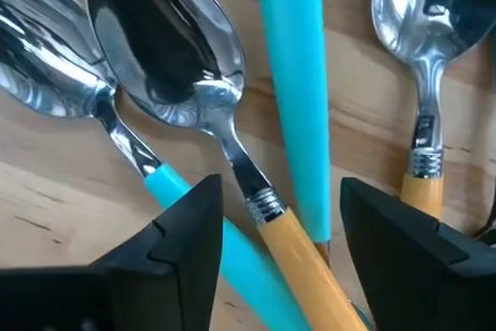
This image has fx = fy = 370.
Move the end effector until it points at the orange handle near 329,310 — how far in each direction, sideways and vertical, in centimetres? Round it. Use signs: + is right and down.
=> (+1, +4)
Are you pointing at the teal utensil handle near 288,41 closely enough that the miss is under 2 centimeters?
=> No
